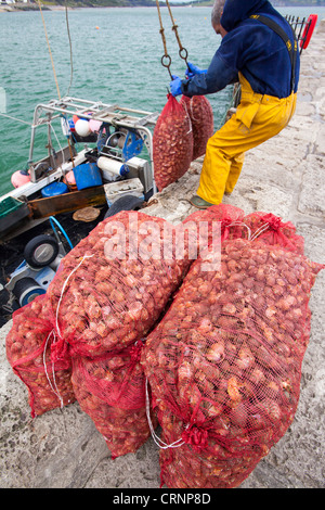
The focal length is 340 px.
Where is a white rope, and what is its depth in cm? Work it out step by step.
Position in the image: (63, 290)
Endpoints: (59, 335), (85, 255)
Size in the image = √((85 − 59)² + (335 − 255)²) = 84 px
True size ≈ 30.5 cm
Distance from the camera = focal length × true size / size in the image = 340 × 30.5 / 84 = 123.5 cm
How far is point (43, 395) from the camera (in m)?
1.411
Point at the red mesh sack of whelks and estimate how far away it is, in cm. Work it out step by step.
Position in the image: (115, 283)
Endpoints: (69, 351), (163, 219)
Size in the image = √((163 − 69)² + (351 − 219)²) = 162 px
True size ≈ 58.1 cm
Distance from the camera = focal length × true size / size in the image = 340 × 58.1 / 162 = 121.9 cm
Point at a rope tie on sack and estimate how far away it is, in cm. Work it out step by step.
Position in the image: (59, 343)
Endpoints: (61, 407), (85, 255)
Size in the image = √((85 − 61)² + (407 − 255)²) = 154 px
True size ≈ 53.5 cm
Distance from the camera = focal length × true size / size in the image = 340 × 53.5 / 154 = 118.1 cm
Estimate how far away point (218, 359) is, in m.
1.005
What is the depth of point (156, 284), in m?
1.295
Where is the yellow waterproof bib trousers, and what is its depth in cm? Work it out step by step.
Position in the image: (241, 139)
Endpoints: (199, 195), (291, 93)
Size in the image = √((291 − 199)² + (195 − 93)²) = 137 px
True size ≈ 83.5 cm
Distance from the camera = focal length × true size / size in the image = 340 × 83.5 / 137 = 207.2 cm
